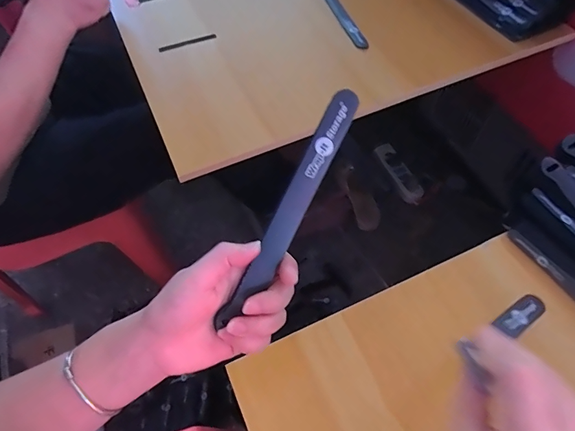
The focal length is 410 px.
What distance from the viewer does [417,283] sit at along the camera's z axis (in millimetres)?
422

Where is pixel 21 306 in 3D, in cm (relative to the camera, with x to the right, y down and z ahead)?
(-65.6, 22.5, 100.1)

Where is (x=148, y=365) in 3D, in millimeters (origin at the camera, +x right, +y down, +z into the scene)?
(-98, 106, 287)

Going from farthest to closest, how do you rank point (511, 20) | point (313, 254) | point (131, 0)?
1. point (313, 254)
2. point (131, 0)
3. point (511, 20)

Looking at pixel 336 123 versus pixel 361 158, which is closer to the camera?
pixel 336 123

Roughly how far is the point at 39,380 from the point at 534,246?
0.469 meters

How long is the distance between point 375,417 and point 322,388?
52mm

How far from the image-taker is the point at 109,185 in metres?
0.650

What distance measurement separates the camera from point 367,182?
104.3 centimetres

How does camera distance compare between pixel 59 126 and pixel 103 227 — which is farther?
pixel 103 227

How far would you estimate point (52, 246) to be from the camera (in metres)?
0.728

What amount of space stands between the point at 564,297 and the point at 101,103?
0.676m

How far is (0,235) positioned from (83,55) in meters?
0.324

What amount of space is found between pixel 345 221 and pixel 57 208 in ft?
2.089

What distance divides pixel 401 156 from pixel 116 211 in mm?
784

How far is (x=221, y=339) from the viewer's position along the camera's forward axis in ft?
0.978

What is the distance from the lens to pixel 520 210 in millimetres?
448

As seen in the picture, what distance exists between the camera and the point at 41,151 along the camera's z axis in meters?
0.601

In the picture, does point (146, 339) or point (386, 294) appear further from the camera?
point (386, 294)

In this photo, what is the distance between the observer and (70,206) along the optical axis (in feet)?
2.128

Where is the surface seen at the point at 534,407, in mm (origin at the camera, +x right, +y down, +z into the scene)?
(116, 90, 190)

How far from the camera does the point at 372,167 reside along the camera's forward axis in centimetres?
104.3

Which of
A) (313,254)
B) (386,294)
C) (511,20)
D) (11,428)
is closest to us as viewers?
(11,428)
